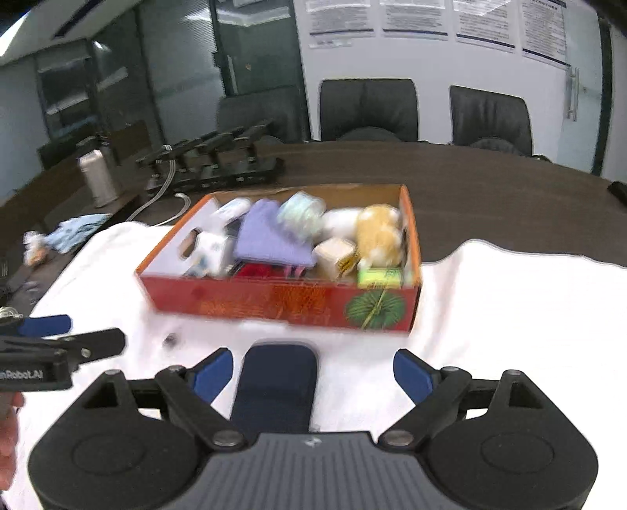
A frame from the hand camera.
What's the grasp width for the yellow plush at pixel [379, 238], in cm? 5.6 centimetres
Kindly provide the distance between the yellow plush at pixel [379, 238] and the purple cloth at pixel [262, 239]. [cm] 14.1 centimetres
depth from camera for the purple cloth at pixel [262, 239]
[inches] 13.8 inches
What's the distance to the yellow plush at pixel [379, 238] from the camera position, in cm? 33.1 centimetres
